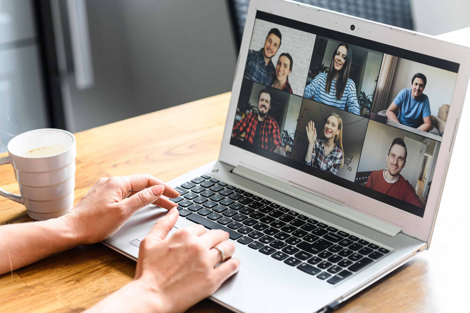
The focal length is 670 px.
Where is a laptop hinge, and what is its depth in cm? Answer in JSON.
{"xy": [317, 200], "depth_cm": 96.9}
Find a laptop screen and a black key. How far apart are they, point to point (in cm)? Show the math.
Laptop screen: at (345, 109), depth ~ 94.1 cm
Black key: at (213, 225), depth ~ 91.4 cm
Gap across the image ~ 24.4 cm
Depth gap = 94.1 - 91.4 = 2.7 cm
Straight-line distance = sqrt(gap across the image**2 + depth gap**2) = sqrt(24.4**2 + 2.7**2) = 24.5 cm
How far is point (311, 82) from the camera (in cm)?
97.4
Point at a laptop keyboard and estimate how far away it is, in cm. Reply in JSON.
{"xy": [276, 229], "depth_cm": 90.8}
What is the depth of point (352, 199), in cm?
94.3
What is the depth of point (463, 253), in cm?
89.6
